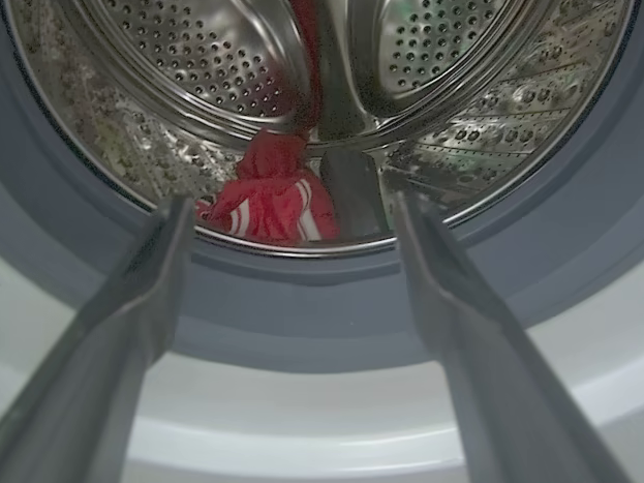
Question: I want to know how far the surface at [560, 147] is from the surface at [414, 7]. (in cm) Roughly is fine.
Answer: 32 cm

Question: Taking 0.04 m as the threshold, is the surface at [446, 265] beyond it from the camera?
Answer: yes

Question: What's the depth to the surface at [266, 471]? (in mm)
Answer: 335 mm

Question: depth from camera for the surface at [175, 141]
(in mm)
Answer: 554 mm

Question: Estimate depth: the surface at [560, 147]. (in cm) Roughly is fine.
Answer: 29 cm

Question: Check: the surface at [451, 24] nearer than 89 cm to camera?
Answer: yes

